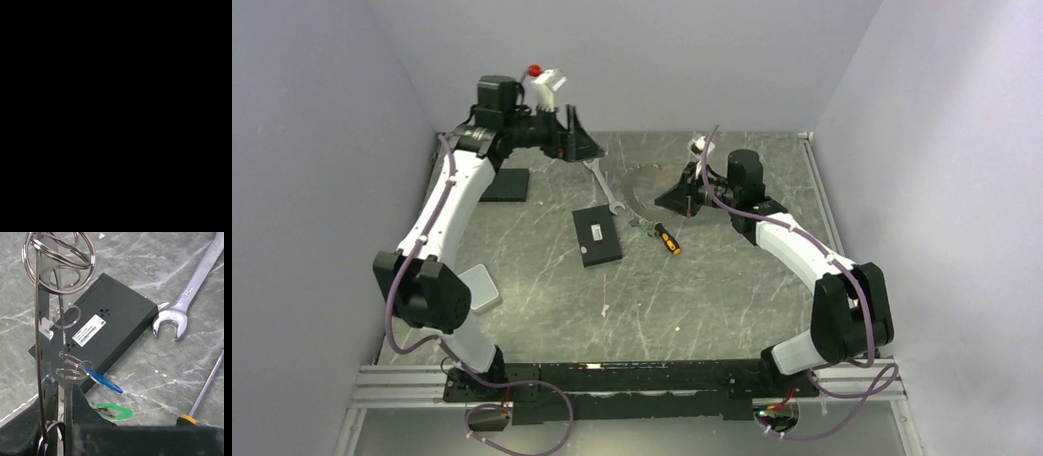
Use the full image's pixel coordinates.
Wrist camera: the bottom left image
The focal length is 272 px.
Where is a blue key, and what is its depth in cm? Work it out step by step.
Location: (105, 381)
Opposite edges: (87, 371), (123, 392)
Apparent span = sqrt((123 - 87)^2 + (392 - 371)^2) = 42 px
True span: about 5.3 cm
Distance = focal length * true span / apparent span = 272 * 5.3 / 42 = 34.3 cm
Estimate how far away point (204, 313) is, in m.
0.34
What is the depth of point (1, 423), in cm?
38.7
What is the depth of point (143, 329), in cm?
35.9
